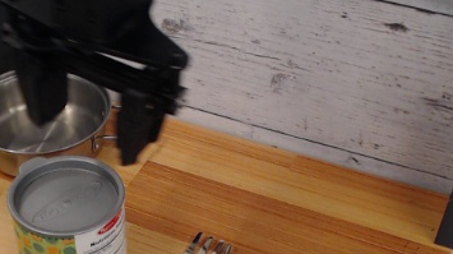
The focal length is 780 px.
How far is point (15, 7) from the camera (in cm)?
36.8
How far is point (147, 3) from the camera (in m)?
0.37
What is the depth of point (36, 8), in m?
0.37
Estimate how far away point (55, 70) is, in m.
0.40
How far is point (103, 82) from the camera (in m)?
0.37
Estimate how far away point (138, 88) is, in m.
0.35
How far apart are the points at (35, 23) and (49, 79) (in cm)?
3.1
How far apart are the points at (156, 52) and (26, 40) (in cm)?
7.0
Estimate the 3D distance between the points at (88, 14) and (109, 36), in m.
0.01
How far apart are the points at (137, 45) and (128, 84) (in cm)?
1.9
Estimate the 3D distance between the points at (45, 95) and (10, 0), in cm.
5.1
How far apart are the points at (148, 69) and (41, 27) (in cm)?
6.2
